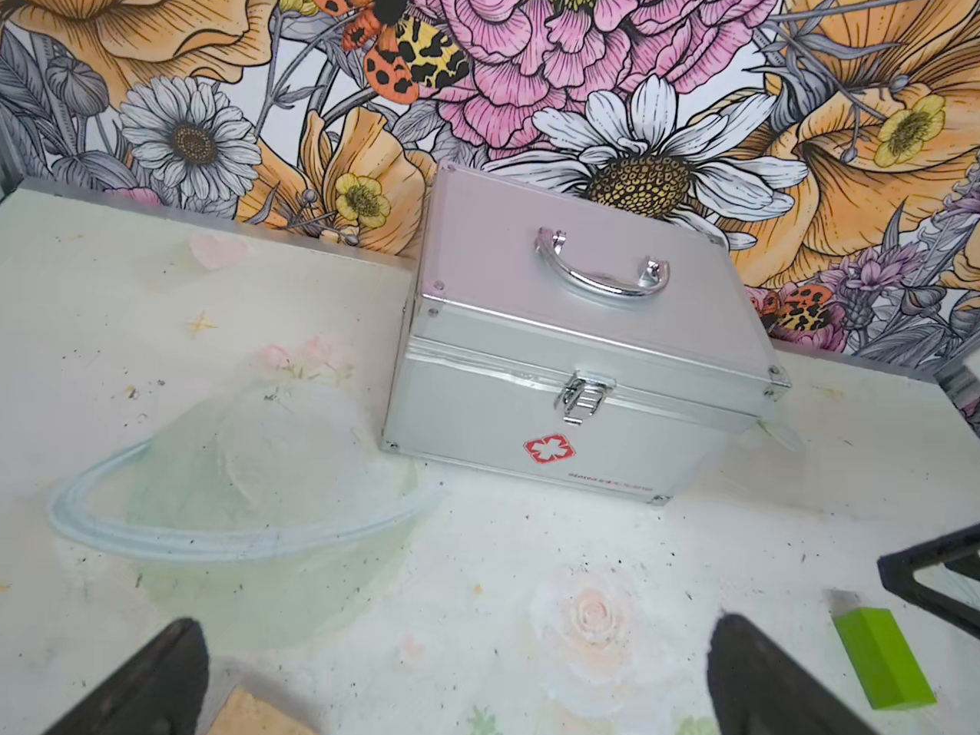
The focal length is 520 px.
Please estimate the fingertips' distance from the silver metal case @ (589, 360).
Estimated at 254 millimeters.

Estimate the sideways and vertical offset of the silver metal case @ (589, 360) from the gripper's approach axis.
It's 85 millimeters right and 63 millimeters down.

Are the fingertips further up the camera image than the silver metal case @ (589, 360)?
No.

